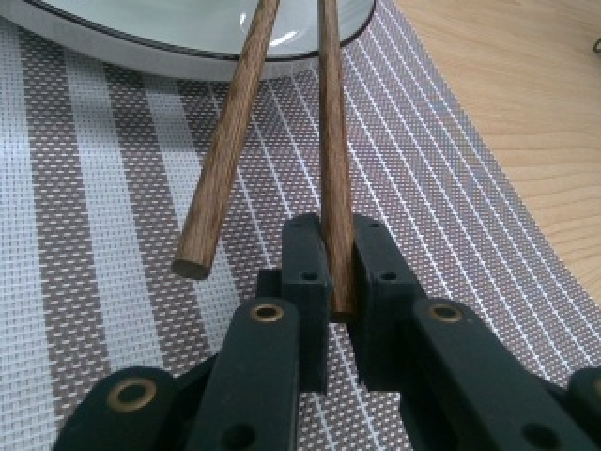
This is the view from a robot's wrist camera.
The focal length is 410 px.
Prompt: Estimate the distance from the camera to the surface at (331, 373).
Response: Roughly 4.5 in from the viewpoint.

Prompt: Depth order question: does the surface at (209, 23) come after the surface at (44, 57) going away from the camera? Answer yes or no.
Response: yes

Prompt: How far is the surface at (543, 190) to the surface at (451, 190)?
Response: roughly 2.7 in

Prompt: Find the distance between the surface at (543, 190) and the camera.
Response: The camera is 8.4 in from the surface at (543, 190).

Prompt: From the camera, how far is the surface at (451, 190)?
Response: It's about 7.0 in away.

